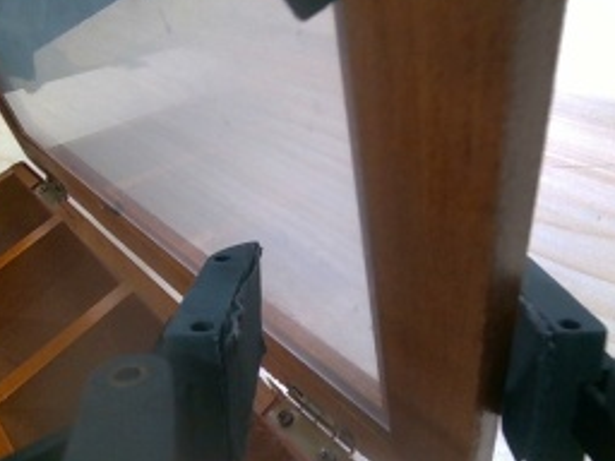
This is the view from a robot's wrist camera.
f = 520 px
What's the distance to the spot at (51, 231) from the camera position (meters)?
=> about 0.221 meters
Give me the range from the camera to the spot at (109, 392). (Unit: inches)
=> about 2.4 inches
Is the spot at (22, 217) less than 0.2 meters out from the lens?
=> nope
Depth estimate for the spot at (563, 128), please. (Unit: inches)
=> about 9.8 inches
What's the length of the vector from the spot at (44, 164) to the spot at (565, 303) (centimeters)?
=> about 24.3 centimeters
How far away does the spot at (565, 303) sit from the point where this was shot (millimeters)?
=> about 75 millimeters
